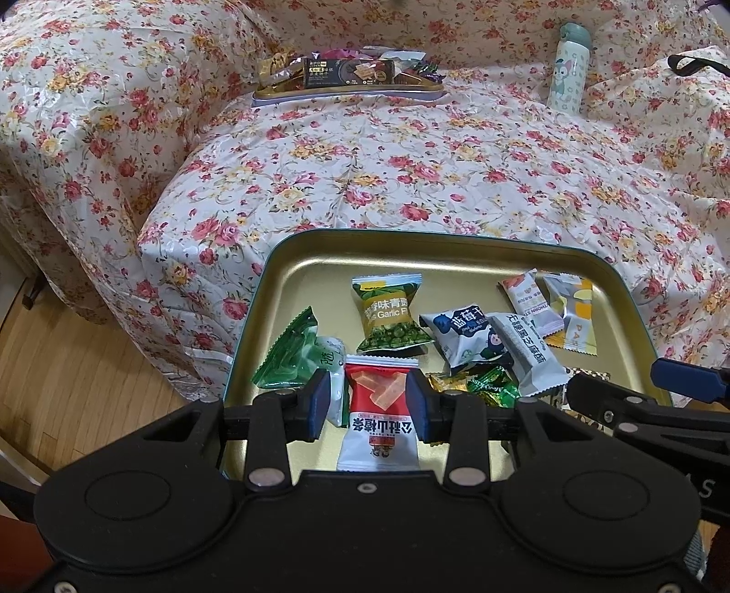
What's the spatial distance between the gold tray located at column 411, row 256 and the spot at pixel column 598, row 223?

about 22.1 centimeters

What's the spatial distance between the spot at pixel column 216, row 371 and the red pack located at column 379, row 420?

about 27.8 centimeters

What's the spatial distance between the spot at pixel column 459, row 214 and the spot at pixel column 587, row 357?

about 17.3 centimeters

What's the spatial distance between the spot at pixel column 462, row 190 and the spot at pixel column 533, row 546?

about 33.6 centimeters

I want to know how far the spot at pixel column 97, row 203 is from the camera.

about 27.7 centimeters

